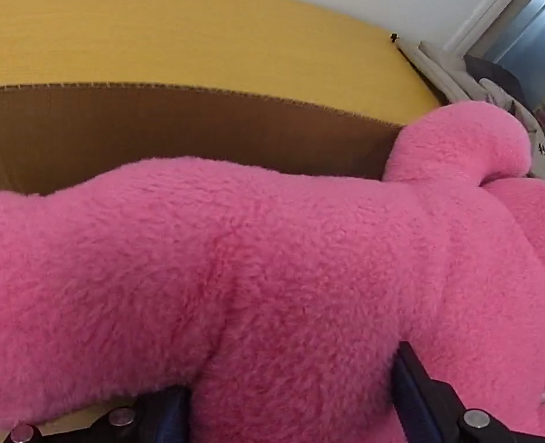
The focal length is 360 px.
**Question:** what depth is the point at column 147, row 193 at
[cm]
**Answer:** Roughly 8.2 cm.

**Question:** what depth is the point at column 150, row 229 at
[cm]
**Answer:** Roughly 7.9 cm.

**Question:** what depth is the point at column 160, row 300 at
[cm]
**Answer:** Roughly 7.6 cm.

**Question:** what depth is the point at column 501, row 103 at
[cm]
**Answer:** Roughly 46.5 cm.

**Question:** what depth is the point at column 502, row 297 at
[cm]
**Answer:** Roughly 10.8 cm.

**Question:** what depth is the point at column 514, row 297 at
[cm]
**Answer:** Roughly 11.0 cm.

